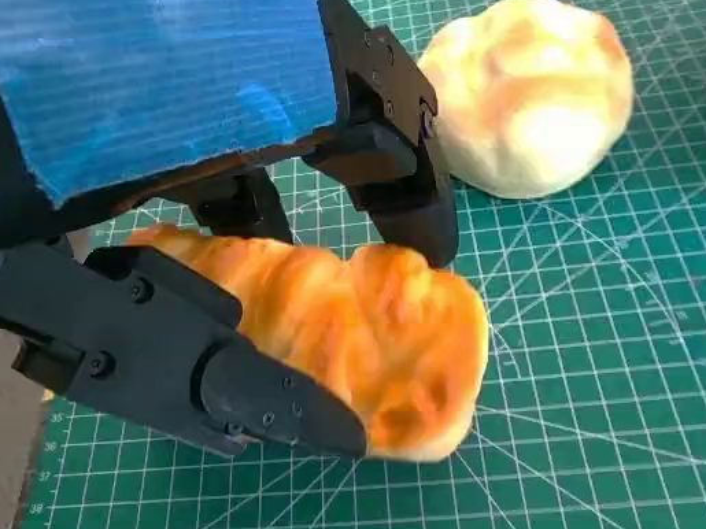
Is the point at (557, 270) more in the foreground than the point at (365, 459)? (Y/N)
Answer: N
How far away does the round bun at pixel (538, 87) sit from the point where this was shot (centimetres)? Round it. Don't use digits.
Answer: eighteen centimetres
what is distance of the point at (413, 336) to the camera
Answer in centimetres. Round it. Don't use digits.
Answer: thirteen centimetres
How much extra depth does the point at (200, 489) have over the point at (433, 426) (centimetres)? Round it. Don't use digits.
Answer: three centimetres
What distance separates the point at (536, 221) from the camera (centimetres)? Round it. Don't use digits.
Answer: twenty centimetres
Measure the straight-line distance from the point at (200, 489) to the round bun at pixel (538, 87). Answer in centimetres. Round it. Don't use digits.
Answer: seventeen centimetres
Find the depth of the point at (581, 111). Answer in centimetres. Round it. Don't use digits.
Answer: eighteen centimetres
